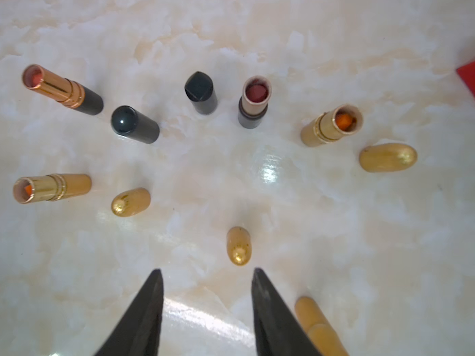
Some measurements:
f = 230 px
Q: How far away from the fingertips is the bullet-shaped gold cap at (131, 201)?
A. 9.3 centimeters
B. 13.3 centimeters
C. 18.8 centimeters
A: A. 9.3 centimeters
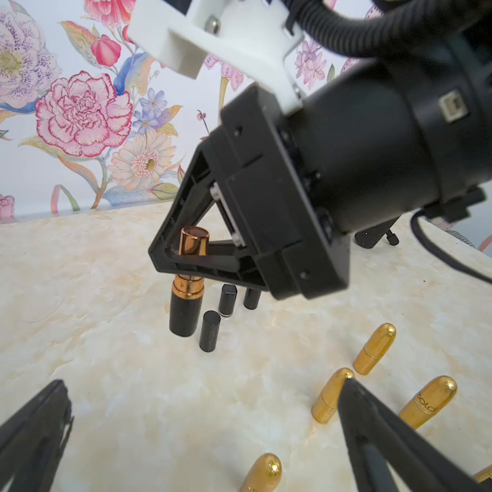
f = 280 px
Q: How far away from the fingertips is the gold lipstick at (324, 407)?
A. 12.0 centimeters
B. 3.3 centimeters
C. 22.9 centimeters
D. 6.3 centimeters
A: C. 22.9 centimeters
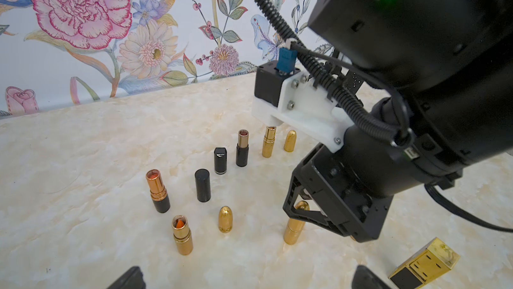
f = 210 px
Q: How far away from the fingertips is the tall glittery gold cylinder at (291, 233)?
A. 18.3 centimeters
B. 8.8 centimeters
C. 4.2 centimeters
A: A. 18.3 centimeters
